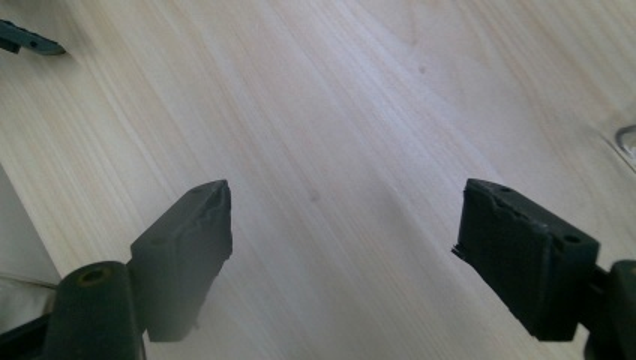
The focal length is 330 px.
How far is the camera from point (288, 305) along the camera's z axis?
0.559 ft

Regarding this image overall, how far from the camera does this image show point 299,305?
170 mm

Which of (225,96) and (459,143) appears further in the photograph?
(225,96)

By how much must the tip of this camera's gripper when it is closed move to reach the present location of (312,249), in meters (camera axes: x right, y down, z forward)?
(-0.011, 0.028, 0.058)

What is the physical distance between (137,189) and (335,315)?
0.132m

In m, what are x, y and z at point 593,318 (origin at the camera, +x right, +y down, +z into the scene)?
(0.054, 0.027, 0.064)

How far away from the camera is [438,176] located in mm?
162

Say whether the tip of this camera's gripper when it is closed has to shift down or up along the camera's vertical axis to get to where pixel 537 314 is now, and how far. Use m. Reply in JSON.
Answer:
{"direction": "down", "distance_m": 0.020}

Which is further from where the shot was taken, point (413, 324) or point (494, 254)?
point (413, 324)

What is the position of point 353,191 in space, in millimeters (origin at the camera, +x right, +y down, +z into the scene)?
(19, 5, 168)

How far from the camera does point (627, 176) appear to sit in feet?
0.491

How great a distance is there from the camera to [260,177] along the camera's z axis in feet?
0.578

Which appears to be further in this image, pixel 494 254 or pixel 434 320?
pixel 434 320

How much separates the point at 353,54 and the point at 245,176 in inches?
3.42

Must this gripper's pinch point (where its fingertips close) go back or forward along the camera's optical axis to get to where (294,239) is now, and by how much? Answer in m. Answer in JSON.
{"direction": "forward", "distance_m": 0.059}

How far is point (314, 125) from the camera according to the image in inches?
6.81

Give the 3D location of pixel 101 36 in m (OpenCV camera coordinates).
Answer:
(-0.130, -0.087, 0.195)

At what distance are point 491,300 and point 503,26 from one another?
5.33 inches

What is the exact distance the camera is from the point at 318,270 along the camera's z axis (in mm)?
169

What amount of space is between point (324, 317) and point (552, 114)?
5.92 inches

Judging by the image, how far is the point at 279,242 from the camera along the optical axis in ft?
0.567

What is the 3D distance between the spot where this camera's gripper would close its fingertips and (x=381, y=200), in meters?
0.059

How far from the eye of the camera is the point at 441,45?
0.542 ft

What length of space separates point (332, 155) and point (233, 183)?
0.185ft

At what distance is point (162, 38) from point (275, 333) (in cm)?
17.9
